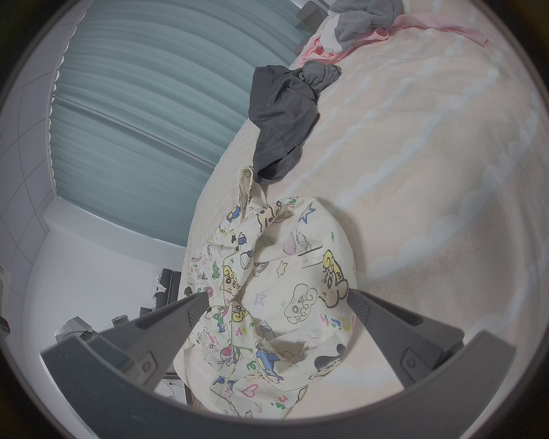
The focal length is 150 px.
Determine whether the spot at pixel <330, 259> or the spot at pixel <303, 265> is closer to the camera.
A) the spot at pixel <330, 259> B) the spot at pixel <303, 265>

A

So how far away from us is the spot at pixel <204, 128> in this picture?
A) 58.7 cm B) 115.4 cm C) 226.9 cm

B

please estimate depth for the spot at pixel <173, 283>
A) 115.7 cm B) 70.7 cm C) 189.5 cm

C

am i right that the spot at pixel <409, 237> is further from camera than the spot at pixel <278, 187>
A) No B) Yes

A

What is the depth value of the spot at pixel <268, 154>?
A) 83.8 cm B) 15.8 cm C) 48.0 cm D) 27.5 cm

D

